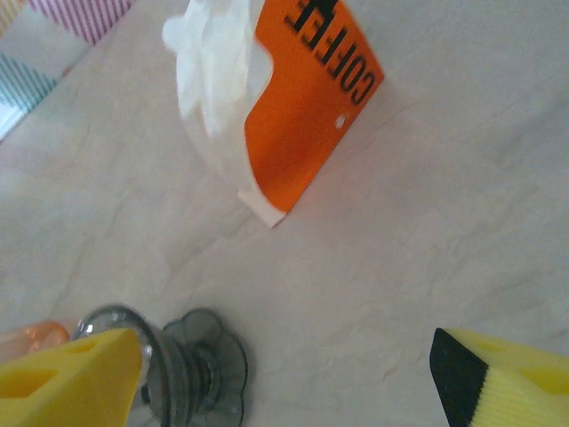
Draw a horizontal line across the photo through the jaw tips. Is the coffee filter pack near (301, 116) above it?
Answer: yes
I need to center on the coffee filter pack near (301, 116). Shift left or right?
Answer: right
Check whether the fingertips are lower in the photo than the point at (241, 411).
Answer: no
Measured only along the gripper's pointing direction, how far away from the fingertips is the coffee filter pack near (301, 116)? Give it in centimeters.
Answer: 13.5 cm
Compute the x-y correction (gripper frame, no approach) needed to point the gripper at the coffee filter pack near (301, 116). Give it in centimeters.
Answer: right 1.0 cm and up 3.5 cm
